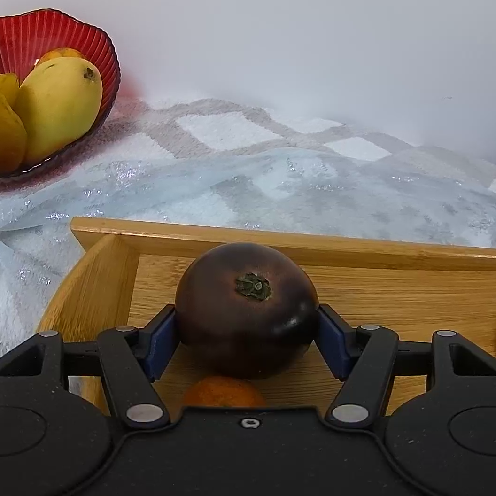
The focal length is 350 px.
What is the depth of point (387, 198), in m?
0.315
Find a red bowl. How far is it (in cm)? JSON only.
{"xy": [10, 44], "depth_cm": 28.7}
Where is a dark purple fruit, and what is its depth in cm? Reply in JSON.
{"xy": [247, 315], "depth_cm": 12.7}
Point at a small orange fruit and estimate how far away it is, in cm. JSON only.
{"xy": [221, 391], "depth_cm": 12.6}
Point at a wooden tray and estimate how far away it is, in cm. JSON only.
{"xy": [416, 290], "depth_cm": 21.8}
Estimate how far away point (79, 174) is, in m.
0.234
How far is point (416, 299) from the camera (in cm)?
21.2
